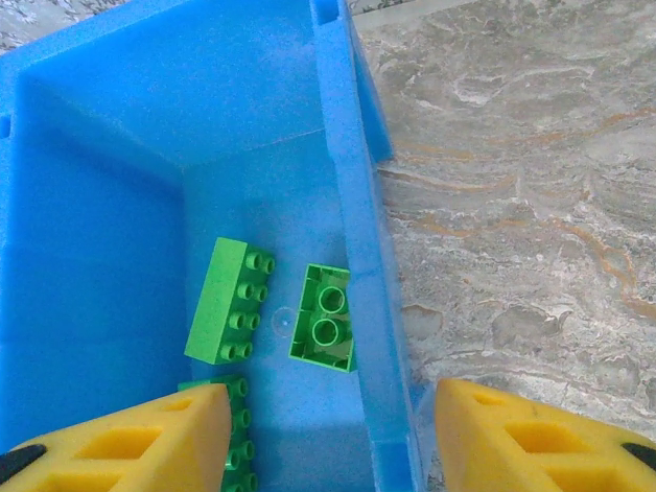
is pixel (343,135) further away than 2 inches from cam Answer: Yep
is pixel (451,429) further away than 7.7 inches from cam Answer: Nope
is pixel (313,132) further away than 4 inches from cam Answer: Yep
